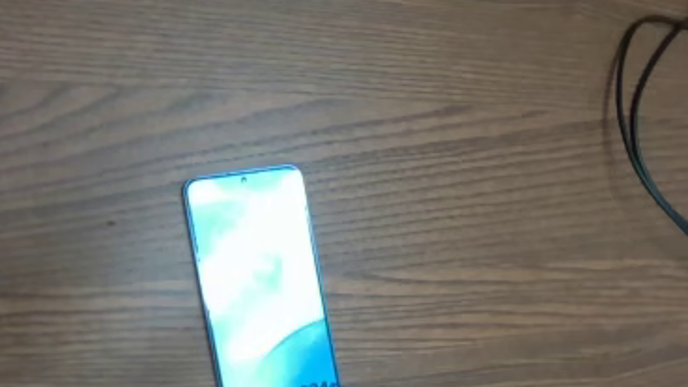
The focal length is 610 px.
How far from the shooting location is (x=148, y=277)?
0.36 metres

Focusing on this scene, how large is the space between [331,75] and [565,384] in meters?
0.29

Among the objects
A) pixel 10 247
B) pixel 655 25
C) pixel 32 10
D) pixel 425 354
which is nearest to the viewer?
pixel 10 247

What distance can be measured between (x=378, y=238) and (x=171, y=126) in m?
0.15

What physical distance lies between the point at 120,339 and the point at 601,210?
37.1 centimetres

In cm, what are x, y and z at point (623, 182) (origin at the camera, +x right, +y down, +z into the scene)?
(22.9, -0.9, 50.0)

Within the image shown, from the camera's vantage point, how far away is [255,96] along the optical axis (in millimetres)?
404

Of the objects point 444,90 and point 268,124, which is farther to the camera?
point 444,90

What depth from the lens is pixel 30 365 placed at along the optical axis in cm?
33.4

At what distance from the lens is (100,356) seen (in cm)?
34.7

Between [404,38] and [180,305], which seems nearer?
[180,305]

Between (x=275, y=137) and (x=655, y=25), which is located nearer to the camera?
(x=275, y=137)

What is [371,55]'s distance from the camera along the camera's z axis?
438 millimetres

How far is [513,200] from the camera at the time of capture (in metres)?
0.46

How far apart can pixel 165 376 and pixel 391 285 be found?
159 millimetres

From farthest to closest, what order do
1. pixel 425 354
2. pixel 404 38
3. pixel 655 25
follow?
pixel 655 25 → pixel 404 38 → pixel 425 354

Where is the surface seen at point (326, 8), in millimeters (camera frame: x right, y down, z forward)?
(-12, -127, 431)

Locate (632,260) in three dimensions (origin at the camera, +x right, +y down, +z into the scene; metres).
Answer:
(0.235, 0.055, 0.491)

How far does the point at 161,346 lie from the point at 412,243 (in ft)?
0.59

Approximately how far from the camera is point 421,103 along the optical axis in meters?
0.45

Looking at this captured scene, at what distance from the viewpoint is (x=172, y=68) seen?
1.274ft

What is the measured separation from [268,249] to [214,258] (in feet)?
0.11

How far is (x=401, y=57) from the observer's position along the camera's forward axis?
0.45 meters
